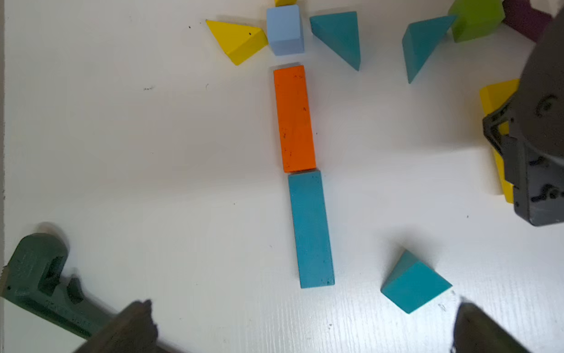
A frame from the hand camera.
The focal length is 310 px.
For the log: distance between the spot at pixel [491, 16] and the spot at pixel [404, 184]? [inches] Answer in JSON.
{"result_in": 5.7}
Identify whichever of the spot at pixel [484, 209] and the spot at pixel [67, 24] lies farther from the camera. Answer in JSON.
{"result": "spot at pixel [67, 24]"}
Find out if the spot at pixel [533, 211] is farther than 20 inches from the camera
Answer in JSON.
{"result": false}
